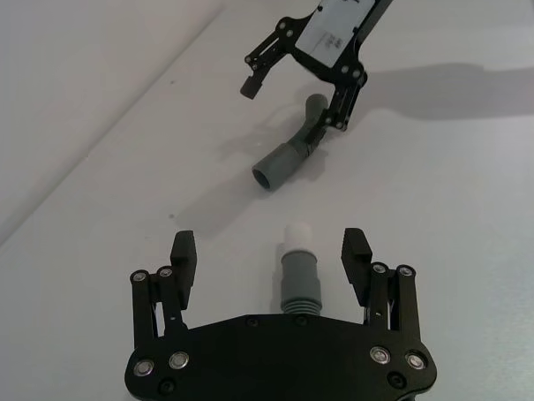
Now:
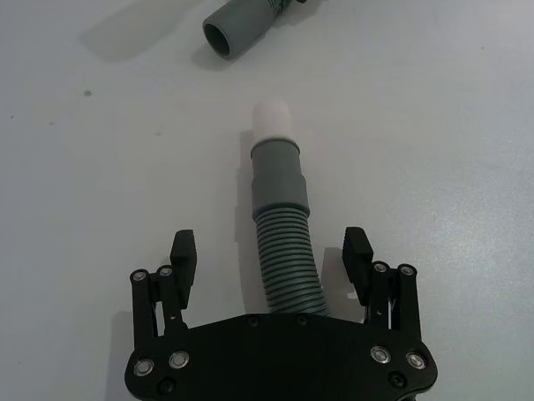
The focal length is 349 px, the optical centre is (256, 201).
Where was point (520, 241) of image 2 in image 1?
[495, 345]
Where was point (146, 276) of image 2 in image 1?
on the gripper
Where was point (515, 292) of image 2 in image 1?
[489, 388]
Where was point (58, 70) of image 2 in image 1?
[150, 207]
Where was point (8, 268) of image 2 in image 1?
[110, 342]
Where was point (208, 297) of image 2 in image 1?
hidden
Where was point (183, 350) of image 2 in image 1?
on the gripper
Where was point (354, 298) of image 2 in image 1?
hidden
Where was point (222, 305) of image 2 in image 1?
hidden
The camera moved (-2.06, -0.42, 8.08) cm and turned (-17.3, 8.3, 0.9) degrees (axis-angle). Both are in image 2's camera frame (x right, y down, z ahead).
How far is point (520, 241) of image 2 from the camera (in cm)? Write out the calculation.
Match in image 1: (495, 345)
Lens distortion: small
Corrected for the turn = (495, 345) rotated by (17.3, -8.3, -0.9) degrees = (415, 223)
Shift in x = 415 - 520 = -105 px
Pixels from centre = 415 - 256 = 159 px
Depth = (focal length × move right - pixels from centre × move ahead) / shift = (349 × (-2.06) - 159 × 8.08) / (-105) = (-718.94 - 1284.72) / (-105) = -2003.66 / (-105) = 19.1 cm
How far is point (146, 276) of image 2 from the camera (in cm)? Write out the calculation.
Match in image 1: it moves with the camera, so can't triangulate
Estimated depth ≈ 14.3 cm
